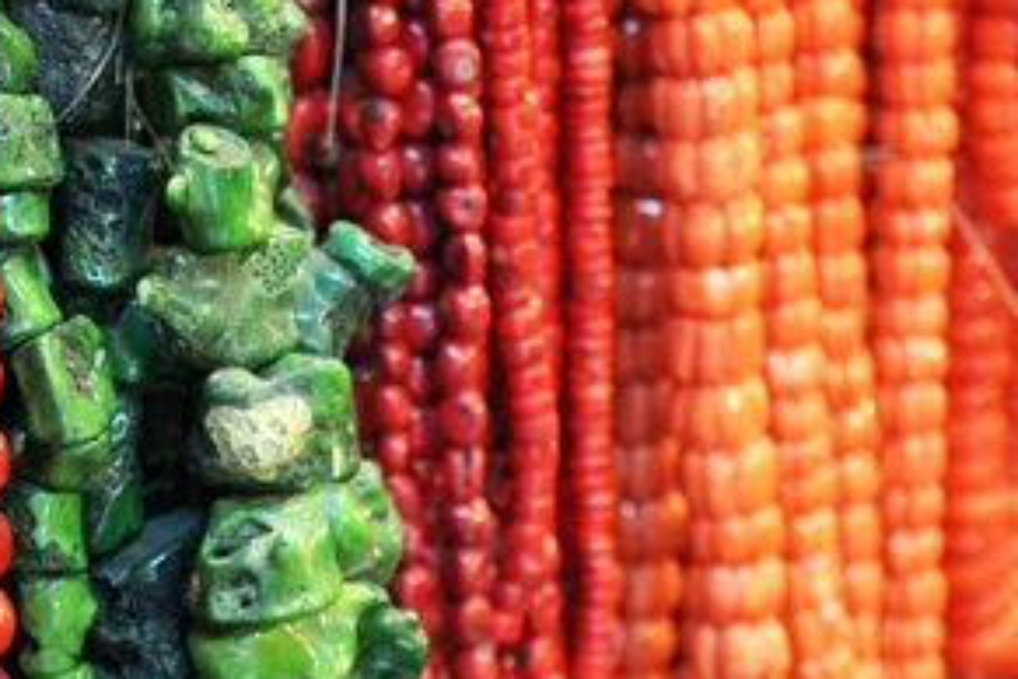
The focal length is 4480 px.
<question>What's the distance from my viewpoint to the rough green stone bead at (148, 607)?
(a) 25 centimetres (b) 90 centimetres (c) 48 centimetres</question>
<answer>(c) 48 centimetres</answer>
